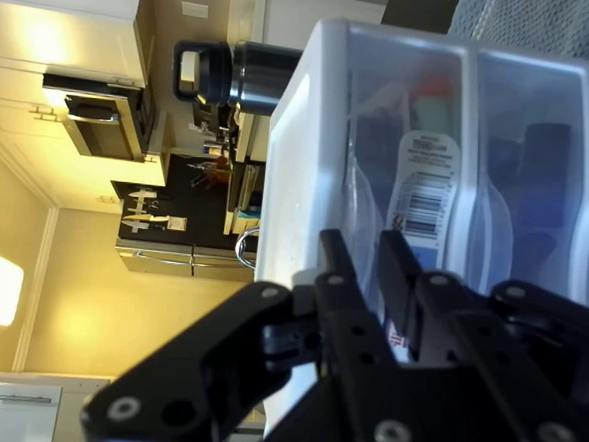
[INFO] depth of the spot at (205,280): 347.5 centimeters.
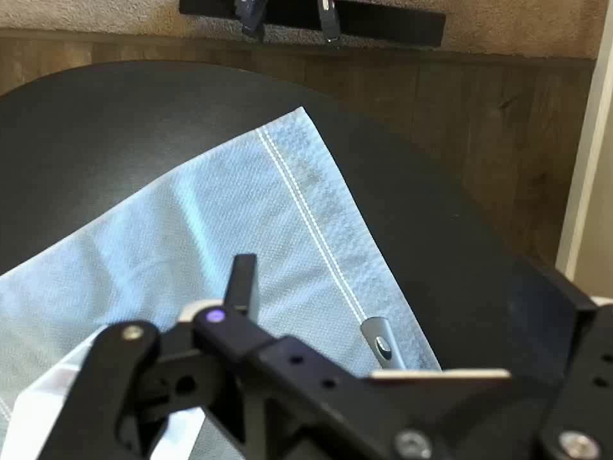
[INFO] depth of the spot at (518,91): 141.0 centimeters.
